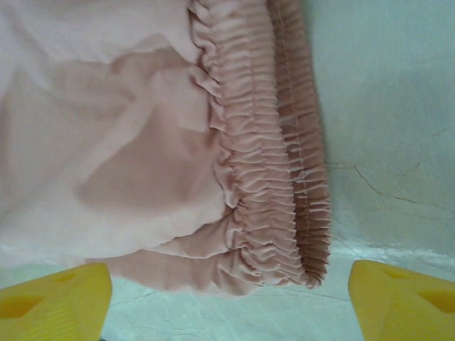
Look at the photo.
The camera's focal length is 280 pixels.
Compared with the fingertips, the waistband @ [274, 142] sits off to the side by 2 cm right.
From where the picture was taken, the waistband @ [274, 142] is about 11 cm away.
